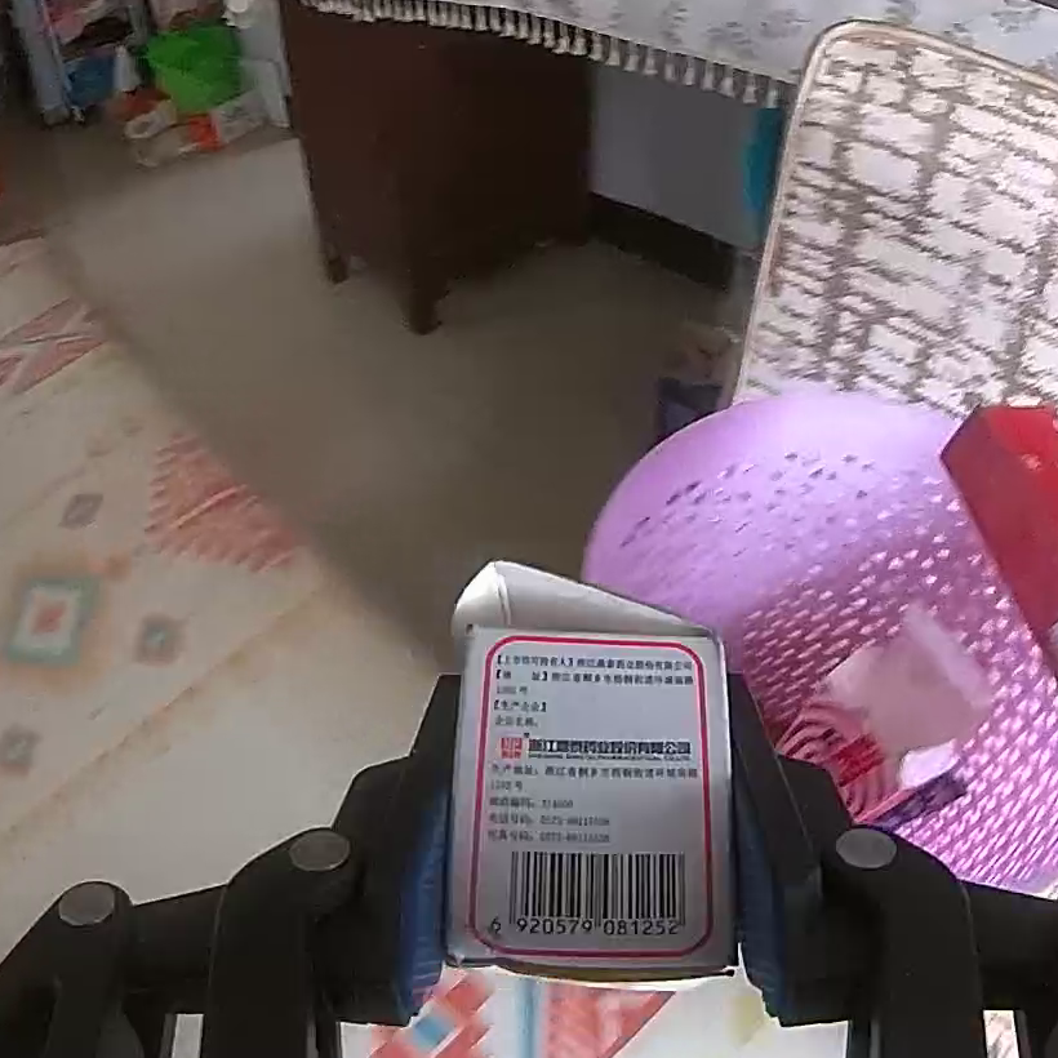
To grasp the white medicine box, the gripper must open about 0.034 m.
